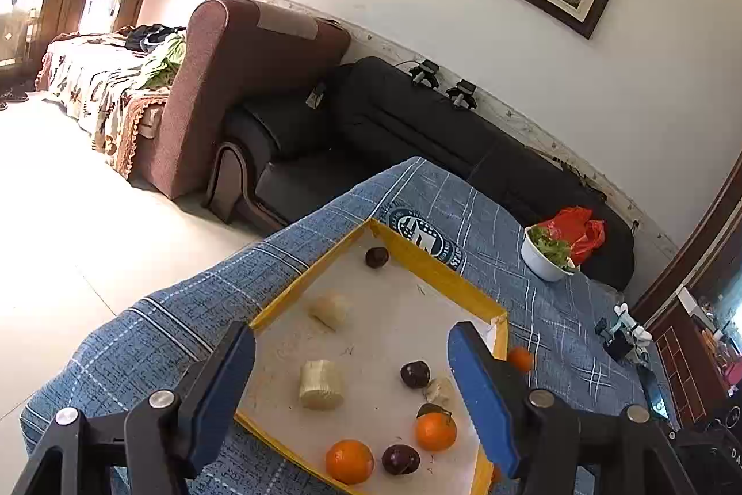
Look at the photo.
Pushing the pale fruit chunk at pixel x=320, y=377 to the tray at pixel x=406, y=304 moves it, in depth from the camera, farther
In camera directions, the pale fruit chunk at pixel x=320, y=377 must be moved to the orange at pixel x=348, y=460 by 2.2 centimeters right, 4.9 centimeters down and 4.1 centimeters back.
In this shot, the vertical image direction of the tray at pixel x=406, y=304 with respect to the orange at pixel x=348, y=460 is up.
